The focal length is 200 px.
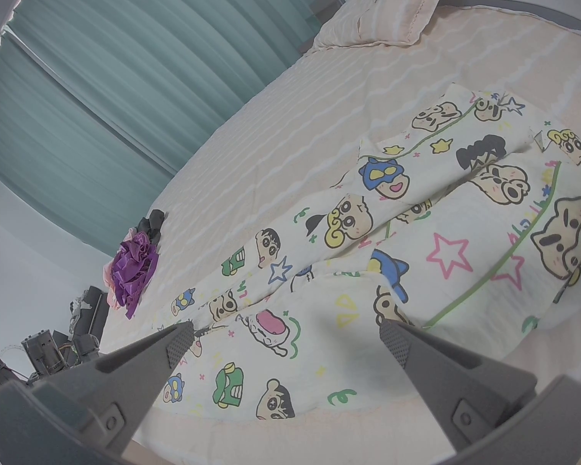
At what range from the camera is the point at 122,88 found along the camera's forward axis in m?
0.933

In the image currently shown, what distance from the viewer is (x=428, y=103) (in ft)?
0.617

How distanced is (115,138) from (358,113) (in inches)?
72.82

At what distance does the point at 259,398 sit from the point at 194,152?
67.13 inches

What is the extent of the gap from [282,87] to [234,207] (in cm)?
62.8

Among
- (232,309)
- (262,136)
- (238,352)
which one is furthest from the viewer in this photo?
(262,136)

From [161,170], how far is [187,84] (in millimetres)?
741

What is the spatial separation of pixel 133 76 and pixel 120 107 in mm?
264

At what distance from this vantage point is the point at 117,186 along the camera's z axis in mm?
1428

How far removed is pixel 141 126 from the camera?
117.3 centimetres

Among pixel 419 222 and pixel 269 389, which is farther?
pixel 269 389

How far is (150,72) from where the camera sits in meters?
0.937

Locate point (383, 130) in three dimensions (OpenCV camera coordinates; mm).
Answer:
(116, -124, 214)

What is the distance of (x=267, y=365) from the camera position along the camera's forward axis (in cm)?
14.7

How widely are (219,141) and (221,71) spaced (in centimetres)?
72.9

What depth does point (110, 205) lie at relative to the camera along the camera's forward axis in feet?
4.999

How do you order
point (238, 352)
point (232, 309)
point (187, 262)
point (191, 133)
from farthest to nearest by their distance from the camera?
point (191, 133) > point (187, 262) > point (232, 309) > point (238, 352)

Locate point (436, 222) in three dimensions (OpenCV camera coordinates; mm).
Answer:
(87, -5, 102)

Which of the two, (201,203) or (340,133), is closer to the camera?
(340,133)

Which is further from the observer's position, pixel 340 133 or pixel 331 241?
pixel 340 133

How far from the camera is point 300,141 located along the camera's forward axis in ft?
1.074

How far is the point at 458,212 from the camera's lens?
0.317ft

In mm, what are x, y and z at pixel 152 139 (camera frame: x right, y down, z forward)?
(-1091, -732, 1268)
